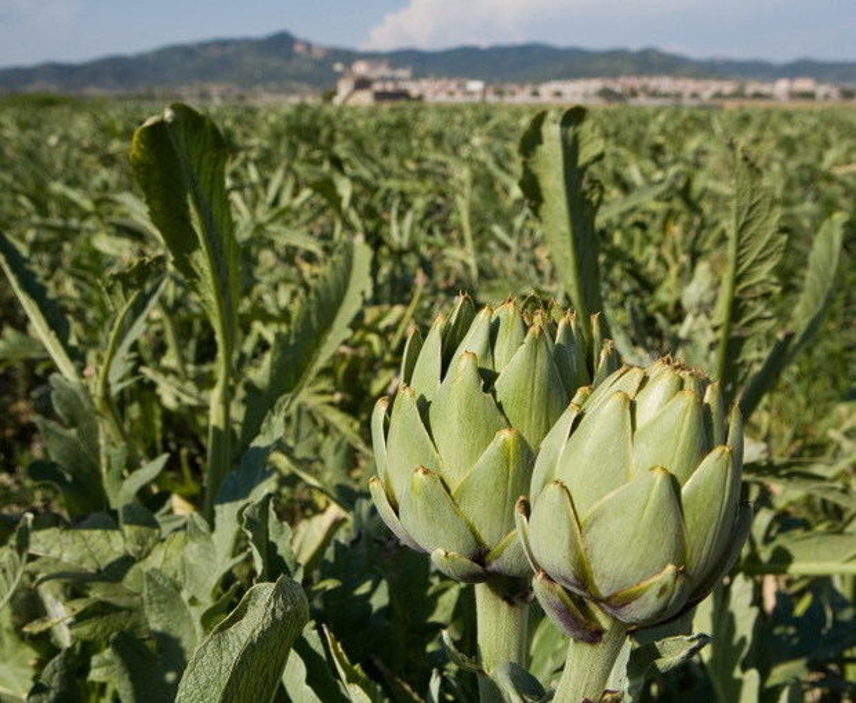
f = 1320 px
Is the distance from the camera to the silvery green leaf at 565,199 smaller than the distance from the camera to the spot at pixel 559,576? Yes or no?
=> No
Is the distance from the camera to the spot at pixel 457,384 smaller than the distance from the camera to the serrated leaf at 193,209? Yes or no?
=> Yes
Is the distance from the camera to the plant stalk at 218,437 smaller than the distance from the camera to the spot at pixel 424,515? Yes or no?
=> No
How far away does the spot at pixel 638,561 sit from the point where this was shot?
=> 74.3 centimetres
